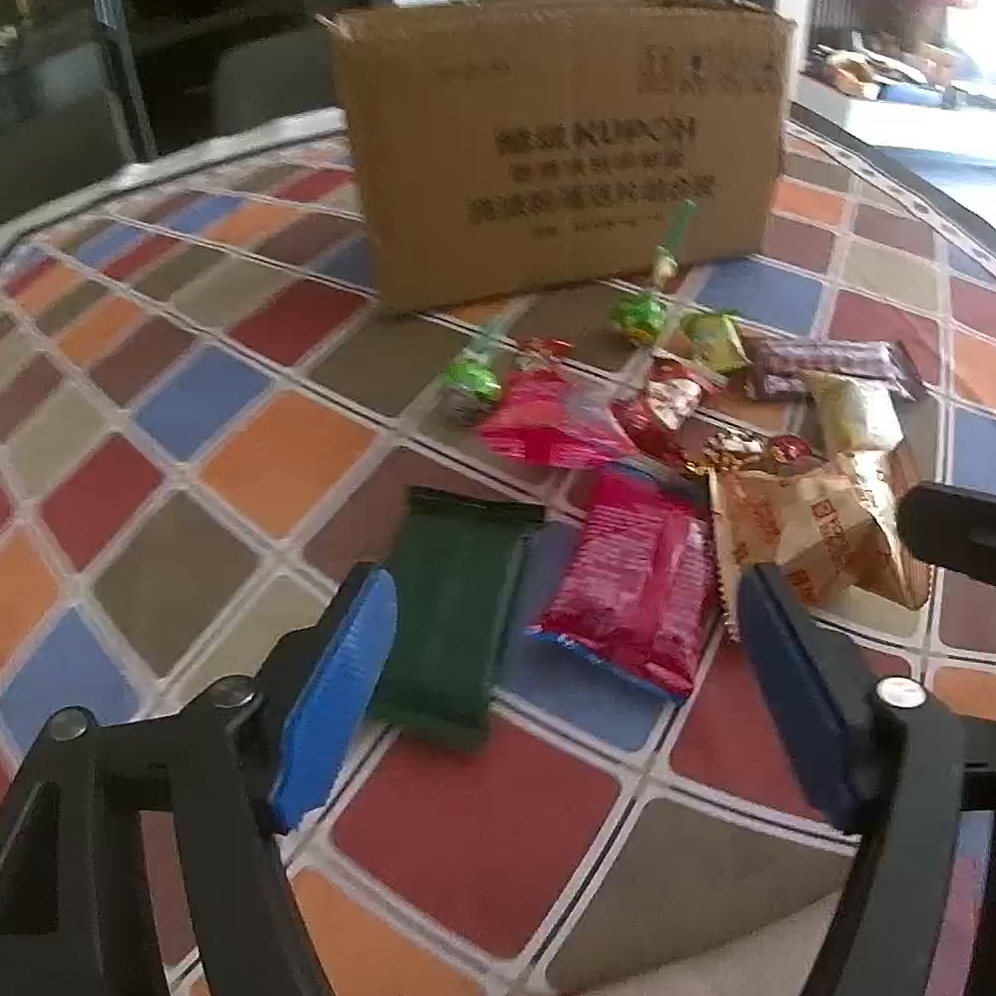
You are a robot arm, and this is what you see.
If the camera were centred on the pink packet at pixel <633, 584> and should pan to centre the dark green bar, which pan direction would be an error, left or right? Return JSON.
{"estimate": "right"}
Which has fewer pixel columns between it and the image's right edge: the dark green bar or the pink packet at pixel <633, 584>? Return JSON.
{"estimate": "the pink packet"}
